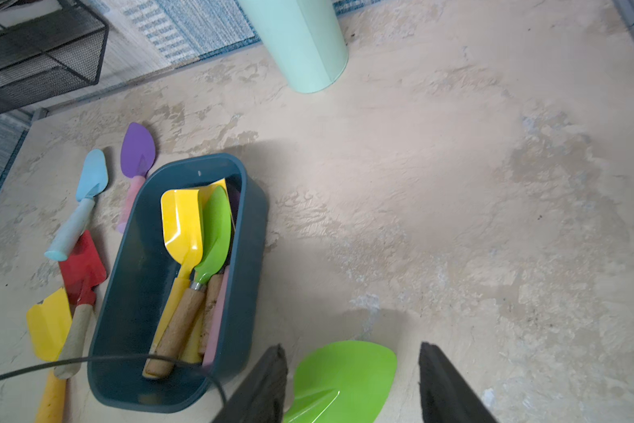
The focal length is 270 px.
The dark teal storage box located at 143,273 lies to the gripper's left.
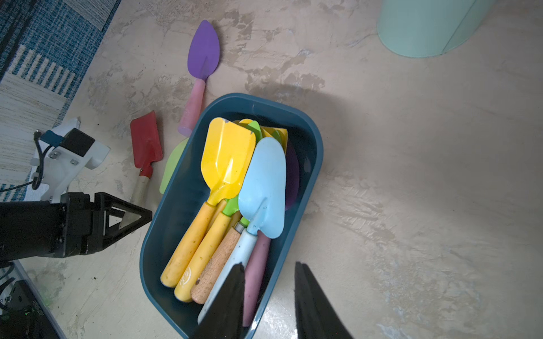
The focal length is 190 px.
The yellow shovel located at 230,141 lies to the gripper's left.
